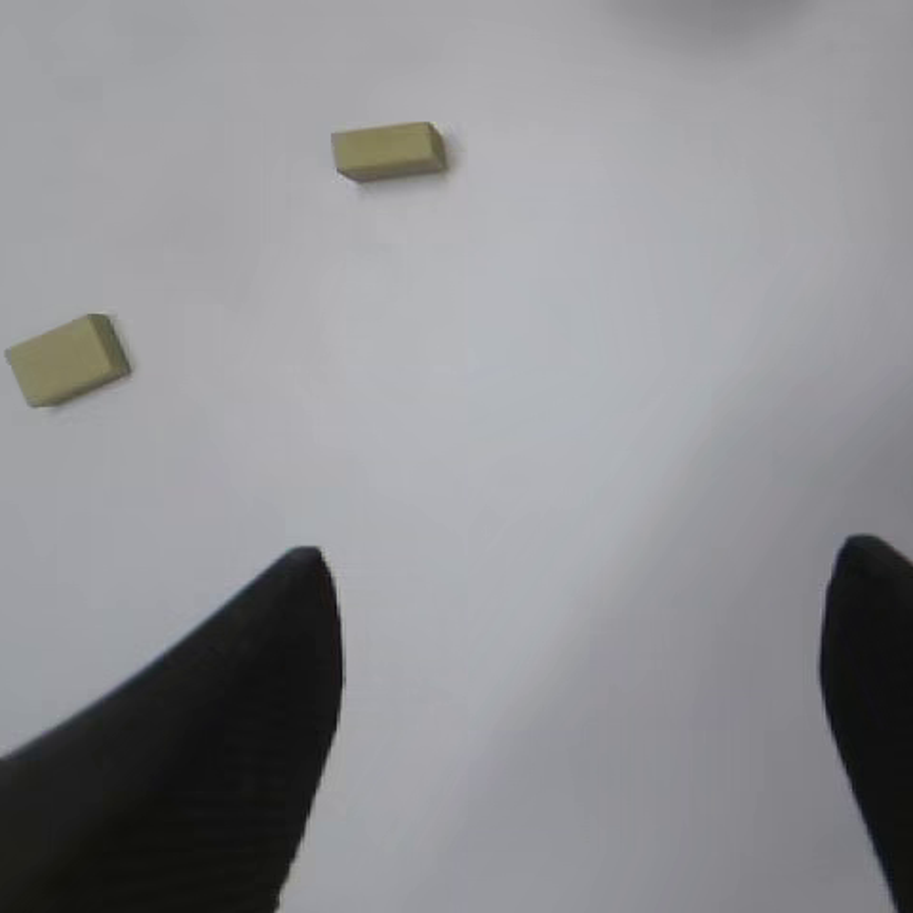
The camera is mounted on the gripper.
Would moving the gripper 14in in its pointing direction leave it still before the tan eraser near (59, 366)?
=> nope
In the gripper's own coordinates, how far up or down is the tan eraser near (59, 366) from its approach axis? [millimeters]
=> down 38mm
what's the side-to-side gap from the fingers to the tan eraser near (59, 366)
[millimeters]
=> left 170mm
